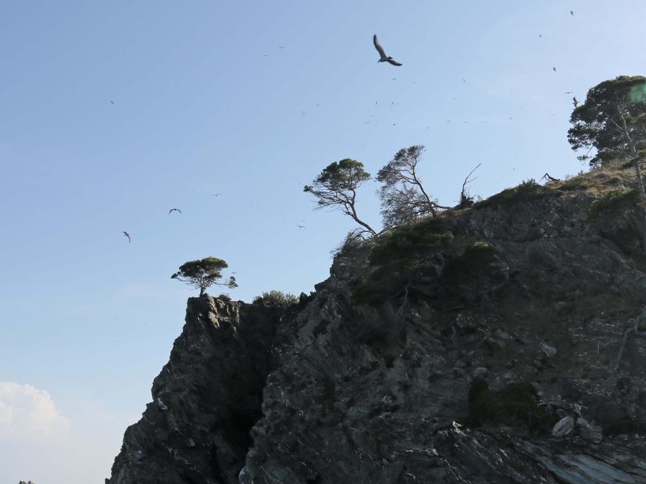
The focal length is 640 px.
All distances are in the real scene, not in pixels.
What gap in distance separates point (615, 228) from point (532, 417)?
19.5m

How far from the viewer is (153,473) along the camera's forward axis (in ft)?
170

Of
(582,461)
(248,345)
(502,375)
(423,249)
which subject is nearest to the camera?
(582,461)

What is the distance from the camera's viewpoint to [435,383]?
140ft

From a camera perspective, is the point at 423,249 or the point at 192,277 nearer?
the point at 423,249

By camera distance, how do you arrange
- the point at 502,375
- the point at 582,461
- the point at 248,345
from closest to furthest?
the point at 582,461 < the point at 502,375 < the point at 248,345

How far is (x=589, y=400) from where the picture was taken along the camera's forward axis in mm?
37143

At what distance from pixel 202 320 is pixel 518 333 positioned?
2771cm

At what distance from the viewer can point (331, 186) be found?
7060 cm

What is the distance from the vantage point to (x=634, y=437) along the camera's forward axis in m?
34.3

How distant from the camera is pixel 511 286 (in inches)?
1941

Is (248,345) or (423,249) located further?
(248,345)

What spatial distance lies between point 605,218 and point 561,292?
276 inches

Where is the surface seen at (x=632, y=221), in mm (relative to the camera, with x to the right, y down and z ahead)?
(23229, -1524, 50400)

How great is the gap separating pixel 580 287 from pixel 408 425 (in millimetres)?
16332

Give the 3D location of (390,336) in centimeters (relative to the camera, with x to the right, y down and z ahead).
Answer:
(494, 707, 4818)

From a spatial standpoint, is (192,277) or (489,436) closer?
(489,436)

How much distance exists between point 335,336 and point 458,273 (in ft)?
35.3

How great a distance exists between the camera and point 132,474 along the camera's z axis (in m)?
52.4

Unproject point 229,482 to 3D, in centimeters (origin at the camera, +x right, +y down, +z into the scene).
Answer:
(-760, 1964, 5122)

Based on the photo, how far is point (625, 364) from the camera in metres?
38.3

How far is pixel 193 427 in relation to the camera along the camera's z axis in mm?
52499

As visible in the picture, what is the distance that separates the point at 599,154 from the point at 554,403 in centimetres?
3762
